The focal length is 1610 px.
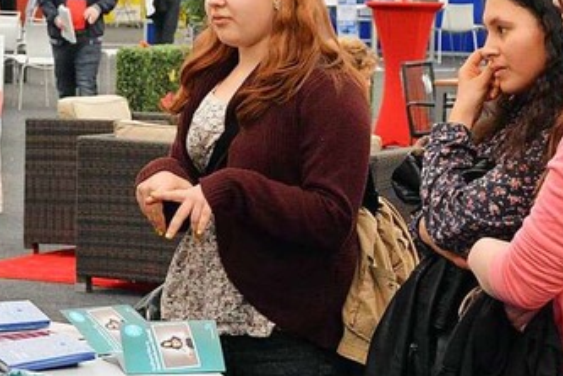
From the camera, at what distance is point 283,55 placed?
2721 mm

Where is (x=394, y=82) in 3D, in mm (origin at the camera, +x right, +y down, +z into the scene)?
(883, -825, 12657)

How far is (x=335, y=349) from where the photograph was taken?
2733mm

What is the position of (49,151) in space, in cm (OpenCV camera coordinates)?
(-108, -17, 750)

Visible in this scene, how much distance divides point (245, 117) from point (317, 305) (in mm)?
336

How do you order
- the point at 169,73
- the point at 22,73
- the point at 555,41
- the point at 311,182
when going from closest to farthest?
1. the point at 555,41
2. the point at 311,182
3. the point at 169,73
4. the point at 22,73

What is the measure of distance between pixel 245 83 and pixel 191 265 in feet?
1.07

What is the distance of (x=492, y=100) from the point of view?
2.34 m

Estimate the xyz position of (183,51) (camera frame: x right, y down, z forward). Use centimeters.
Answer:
(-60, -83, 987)

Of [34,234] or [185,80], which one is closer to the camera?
[185,80]

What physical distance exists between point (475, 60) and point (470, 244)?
11.8 inches

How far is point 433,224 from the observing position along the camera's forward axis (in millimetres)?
2290

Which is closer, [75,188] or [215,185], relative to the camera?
[215,185]

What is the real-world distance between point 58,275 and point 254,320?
15.8 feet

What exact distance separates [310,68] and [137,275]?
13.9 ft

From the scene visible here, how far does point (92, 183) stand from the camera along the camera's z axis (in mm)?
6856

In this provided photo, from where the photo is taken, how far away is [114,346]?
2.55 metres

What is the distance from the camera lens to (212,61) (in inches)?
113

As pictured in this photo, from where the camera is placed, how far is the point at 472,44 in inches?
902

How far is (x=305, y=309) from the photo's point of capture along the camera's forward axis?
269 cm

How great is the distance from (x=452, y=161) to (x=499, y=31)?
19 cm

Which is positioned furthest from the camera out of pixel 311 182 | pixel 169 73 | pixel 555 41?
pixel 169 73

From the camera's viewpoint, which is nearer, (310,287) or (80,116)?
(310,287)
